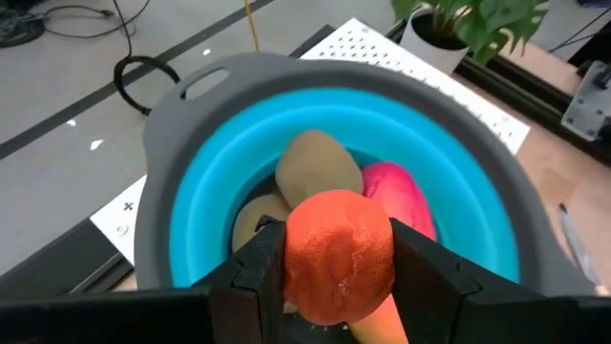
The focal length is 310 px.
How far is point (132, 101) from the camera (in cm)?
137.2
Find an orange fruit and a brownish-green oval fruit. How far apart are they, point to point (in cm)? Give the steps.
Orange fruit: at (338, 247), depth ≈ 8.8 cm
Brownish-green oval fruit: at (317, 167), depth ≈ 16.8 cm
Gap in the image plane ≈ 2.5 cm
Depth gap = 16.8 − 8.8 = 8.0 cm
Total distance = √(gap in the image plane² + depth gap²) = √(2.5² + 8.0²) = 8.4 cm
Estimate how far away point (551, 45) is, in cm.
193.2
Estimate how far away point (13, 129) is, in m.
1.319
